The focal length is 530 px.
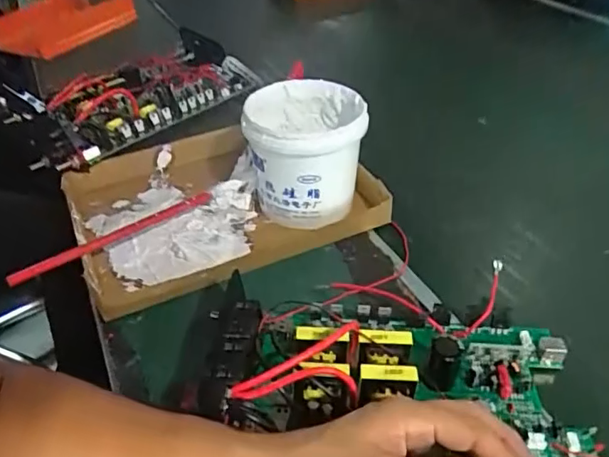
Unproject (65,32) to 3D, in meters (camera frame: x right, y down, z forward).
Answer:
(-0.579, -0.476, 1.284)

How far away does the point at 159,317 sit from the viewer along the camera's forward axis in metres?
0.486

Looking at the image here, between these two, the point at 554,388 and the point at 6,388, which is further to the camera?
the point at 554,388

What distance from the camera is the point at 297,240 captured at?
55.1 centimetres

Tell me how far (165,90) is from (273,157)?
304mm

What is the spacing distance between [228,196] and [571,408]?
1.282 feet

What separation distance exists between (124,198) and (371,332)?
36.6 cm

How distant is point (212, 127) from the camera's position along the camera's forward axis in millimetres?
656

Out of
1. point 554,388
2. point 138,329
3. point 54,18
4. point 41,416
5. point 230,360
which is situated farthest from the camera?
point 54,18

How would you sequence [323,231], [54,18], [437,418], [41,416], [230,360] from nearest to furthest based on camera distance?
1. [437,418]
2. [41,416]
3. [230,360]
4. [323,231]
5. [54,18]

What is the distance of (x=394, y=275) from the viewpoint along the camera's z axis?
1.653 feet

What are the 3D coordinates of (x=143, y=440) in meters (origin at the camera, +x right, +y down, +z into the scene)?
(-0.100, 0.132, 0.329)

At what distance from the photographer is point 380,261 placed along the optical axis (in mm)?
534

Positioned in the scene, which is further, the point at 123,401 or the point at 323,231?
the point at 323,231

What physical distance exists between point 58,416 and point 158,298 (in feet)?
0.498

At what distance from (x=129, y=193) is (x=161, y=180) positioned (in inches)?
1.56

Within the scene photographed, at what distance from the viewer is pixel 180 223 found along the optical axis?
57.4cm

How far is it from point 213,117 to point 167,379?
0.347 metres

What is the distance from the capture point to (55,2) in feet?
4.144

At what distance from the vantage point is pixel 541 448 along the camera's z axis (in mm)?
371

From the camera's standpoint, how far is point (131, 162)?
2.155ft

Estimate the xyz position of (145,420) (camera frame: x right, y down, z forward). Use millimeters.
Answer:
(-102, 123, 339)

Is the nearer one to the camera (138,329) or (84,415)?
(84,415)
